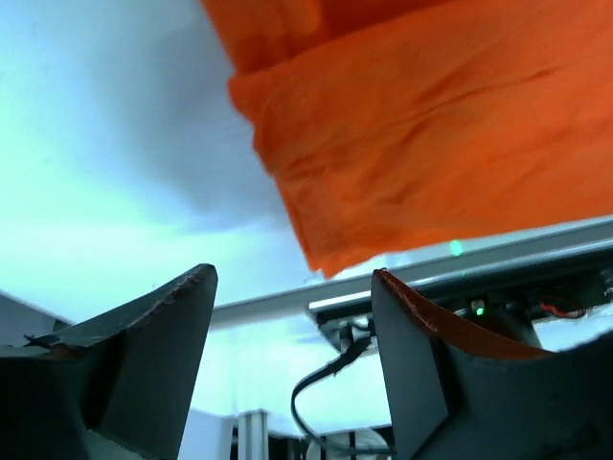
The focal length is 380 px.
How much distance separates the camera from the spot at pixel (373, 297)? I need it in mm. 143 mm or so.
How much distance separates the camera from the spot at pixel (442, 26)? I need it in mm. 99 mm or so.
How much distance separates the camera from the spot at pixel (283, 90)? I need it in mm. 110 mm or so.
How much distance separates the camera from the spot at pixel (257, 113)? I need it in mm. 115 mm or so.
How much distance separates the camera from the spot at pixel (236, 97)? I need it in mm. 110 mm or so.
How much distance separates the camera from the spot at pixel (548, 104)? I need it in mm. 124 mm or so.
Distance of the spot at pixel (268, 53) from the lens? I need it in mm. Around 102 mm.
